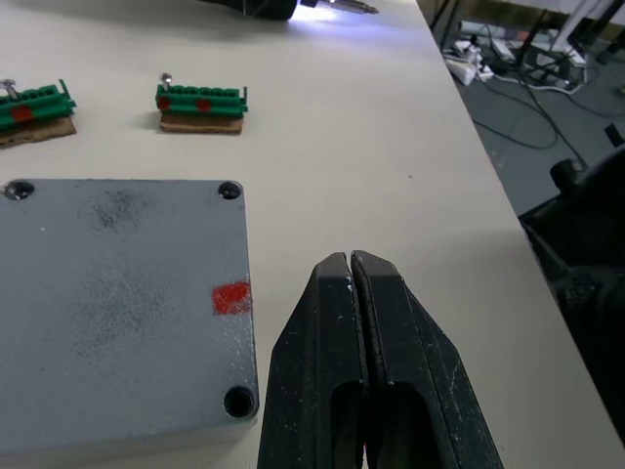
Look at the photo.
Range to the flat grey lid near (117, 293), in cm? 10.2cm
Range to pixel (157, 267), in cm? 10.9cm
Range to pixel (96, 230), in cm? 11.1cm
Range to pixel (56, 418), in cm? 8.4cm
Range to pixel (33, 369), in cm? 8.8cm
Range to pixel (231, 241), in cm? 12.1cm
